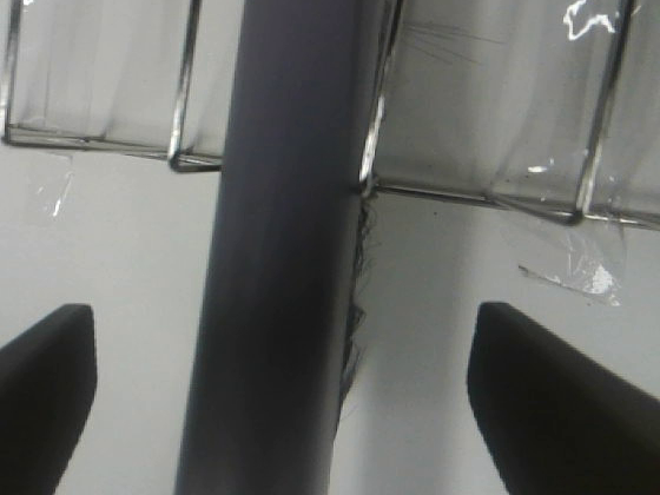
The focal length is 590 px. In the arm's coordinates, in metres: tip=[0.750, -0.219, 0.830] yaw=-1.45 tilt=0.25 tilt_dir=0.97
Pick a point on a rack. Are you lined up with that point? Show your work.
Rack: at (567, 212)
Going straight down, the gripper lands at: (326, 226)
Gap right in the image ≈ 0.079 m
Gap up in the image ≈ 0.011 m
Image right, in the arm's axes = (cos(yaw), sin(yaw)) = (cos(-1.45), sin(-1.45)) = (0.121, -0.993)
Image up, in the arm's axes = (-sin(yaw), cos(yaw)) = (0.993, 0.121)
Move = gap right · image right + gap up · image up = 0.079 · (0.121, -0.993) + 0.011 · (0.993, 0.121) = (0.020, -0.077) m
Goal = tip + move = (0.750, -0.219) + (0.020, -0.077) = (0.770, -0.296) m
Length of the move = √(0.020² + (-0.077)²) = 0.080 m
Lined up (within 0.02 m)? 0.080 ≥ 0.02, so no
